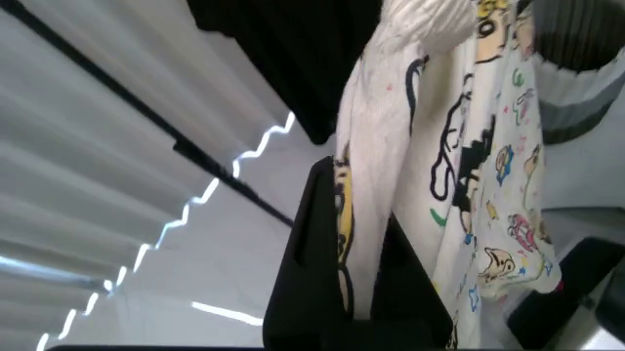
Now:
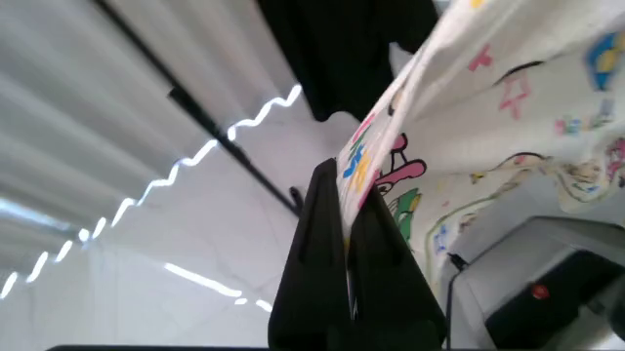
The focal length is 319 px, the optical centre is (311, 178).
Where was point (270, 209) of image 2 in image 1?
[282, 235]
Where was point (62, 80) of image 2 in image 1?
[72, 143]
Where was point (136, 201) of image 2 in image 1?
[153, 245]
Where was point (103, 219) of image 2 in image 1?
[123, 268]
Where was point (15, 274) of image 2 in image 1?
[46, 335]
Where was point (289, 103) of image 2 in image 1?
[287, 129]
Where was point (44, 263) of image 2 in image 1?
[73, 319]
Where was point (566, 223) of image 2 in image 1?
[571, 212]
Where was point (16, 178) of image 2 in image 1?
[39, 241]
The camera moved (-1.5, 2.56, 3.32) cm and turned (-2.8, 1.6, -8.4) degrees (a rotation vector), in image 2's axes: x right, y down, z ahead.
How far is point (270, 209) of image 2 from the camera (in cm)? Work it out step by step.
Same point in image 1: (282, 235)
Lens distortion: small
Corrected for the turn = (282, 235) rotated by (2.8, -1.6, 8.4) degrees = (266, 214)
Parallax in y = 214 - 209 = 5 px, too small to triangulate
Estimated depth: about 134.4 cm
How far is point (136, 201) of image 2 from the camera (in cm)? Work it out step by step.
Same point in image 1: (153, 245)
Lens distortion: small
Corrected for the turn = (153, 245) rotated by (2.8, -1.6, 8.4) degrees = (136, 205)
Parallax in y = 205 - 201 = 4 px, too small to triangulate
Estimated depth: about 155.0 cm
